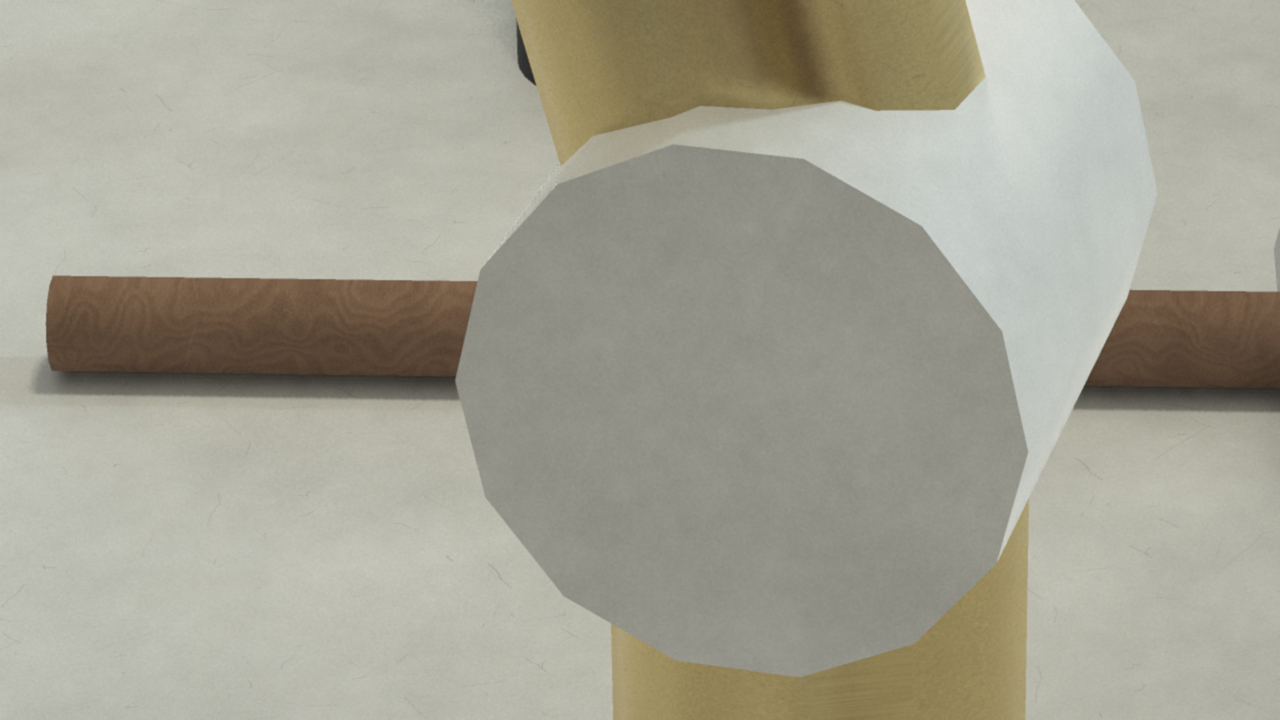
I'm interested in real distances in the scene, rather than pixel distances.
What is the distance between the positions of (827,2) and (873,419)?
75 mm

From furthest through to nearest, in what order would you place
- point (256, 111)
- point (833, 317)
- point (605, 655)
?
point (256, 111) > point (605, 655) > point (833, 317)

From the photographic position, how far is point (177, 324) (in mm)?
1404

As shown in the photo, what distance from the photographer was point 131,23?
5.357 ft

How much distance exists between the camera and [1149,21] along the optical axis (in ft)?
5.32

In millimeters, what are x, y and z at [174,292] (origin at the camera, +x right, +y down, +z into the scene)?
(-118, -17, 1407)

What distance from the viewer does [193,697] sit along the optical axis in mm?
1269

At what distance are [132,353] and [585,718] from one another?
208 mm

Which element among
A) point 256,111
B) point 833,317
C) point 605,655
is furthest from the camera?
point 256,111

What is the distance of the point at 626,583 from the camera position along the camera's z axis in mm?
1019

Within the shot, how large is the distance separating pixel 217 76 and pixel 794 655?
2.019 feet

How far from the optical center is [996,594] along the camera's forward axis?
104.9cm

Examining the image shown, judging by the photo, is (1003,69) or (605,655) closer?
(1003,69)

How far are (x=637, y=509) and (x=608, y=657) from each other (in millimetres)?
275

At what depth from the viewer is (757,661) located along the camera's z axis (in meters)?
1.02

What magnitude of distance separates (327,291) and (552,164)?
146 millimetres

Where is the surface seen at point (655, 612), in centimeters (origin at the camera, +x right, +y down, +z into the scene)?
(0.3, 4.7, 101.9)

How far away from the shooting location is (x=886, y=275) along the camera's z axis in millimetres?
976

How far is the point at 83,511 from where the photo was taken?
4.439ft

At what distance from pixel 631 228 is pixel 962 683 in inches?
4.84

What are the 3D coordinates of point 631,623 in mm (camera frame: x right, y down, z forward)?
(-2, 49, 1022)

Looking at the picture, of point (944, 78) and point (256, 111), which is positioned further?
point (256, 111)

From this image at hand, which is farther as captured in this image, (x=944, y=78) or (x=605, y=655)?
(x=605, y=655)
